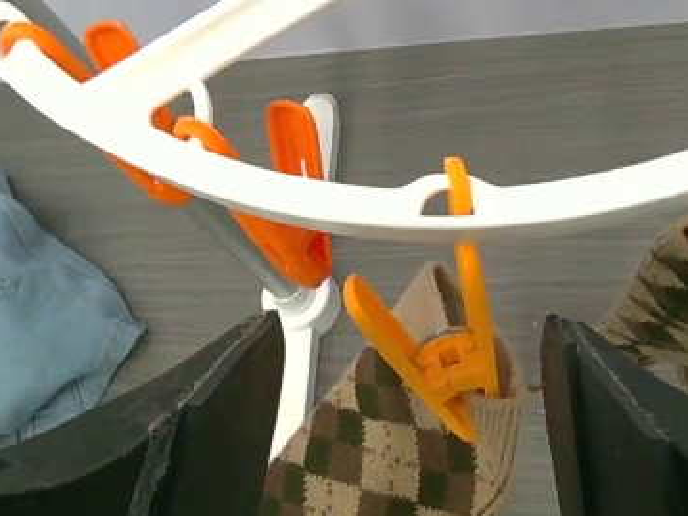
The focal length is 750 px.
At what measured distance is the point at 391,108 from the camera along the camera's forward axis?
65.9cm

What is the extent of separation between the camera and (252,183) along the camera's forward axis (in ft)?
0.517

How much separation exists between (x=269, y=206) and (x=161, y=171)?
1.04 inches

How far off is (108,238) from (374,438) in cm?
52.6

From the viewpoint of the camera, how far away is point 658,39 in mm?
598

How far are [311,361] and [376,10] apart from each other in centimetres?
30.7

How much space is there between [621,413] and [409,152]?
1.816 ft

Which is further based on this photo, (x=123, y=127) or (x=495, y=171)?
(x=495, y=171)

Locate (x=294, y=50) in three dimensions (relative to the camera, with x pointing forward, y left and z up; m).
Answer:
(0.717, 0.046, 0.196)

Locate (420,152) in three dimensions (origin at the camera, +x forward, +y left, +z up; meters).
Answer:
(0.631, -0.065, 0.089)

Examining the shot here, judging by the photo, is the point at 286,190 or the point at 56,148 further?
the point at 56,148

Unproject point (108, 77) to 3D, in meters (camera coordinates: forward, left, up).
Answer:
(0.177, 0.053, 0.041)

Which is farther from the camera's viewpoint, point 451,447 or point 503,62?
point 503,62

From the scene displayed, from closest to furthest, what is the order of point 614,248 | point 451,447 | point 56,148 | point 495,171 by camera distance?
point 451,447 < point 614,248 < point 495,171 < point 56,148

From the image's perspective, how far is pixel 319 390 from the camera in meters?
0.575

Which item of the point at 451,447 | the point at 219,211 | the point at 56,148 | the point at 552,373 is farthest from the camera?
the point at 56,148

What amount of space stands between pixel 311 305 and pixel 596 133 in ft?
0.867

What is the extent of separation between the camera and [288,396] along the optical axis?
1.834 ft

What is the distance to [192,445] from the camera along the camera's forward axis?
0.313 feet

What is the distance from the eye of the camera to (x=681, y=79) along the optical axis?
1.891 ft

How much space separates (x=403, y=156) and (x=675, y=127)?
0.727 ft

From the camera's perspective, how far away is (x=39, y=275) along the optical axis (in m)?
0.639

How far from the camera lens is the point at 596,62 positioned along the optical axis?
1.999ft
